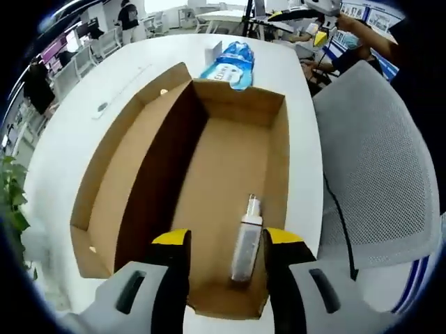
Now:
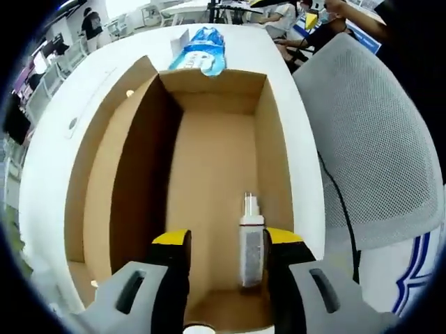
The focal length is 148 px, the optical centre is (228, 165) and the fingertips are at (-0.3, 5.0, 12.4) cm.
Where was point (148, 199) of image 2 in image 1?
[164, 188]
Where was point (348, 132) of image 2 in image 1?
[357, 156]
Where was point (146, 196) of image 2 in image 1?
[163, 186]
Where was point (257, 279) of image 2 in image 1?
[246, 275]
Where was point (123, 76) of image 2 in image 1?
[159, 77]
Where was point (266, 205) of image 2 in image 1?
[266, 208]
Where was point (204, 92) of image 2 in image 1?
[229, 103]
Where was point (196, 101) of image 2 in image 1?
[221, 109]
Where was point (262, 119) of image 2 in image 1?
[275, 133]
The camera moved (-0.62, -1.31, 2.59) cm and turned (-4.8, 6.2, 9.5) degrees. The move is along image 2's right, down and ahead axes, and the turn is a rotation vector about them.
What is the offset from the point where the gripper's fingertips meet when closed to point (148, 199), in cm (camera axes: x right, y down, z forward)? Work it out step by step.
Same point in image 1: (164, 188)
Lens distortion: too large to triangulate
Depth by eye ~ 15.5 cm
Right of the camera ~ -9.6 cm
Down from the camera ~ 4.1 cm
Offset = (right, down, depth) - fingertips = (-9.6, 4.1, 15.5) - (-0.3, 5.0, 12.4) = (-9.3, -0.9, 3.1) cm
Would closing now pinch that exact spot? no
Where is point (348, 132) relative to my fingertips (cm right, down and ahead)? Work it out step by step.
Same point in image 1: (357, 156)
Lens distortion: too large to triangulate
Depth by eye ~ 19.8 cm
Right of the camera ~ 22.1 cm
Down from the camera ~ -6.0 cm
Offset = (right, down, depth) - fingertips = (22.1, -6.0, 19.8) - (-0.3, 5.0, 12.4) = (22.4, -11.0, 7.4) cm
Would closing now pinch that exact spot? no
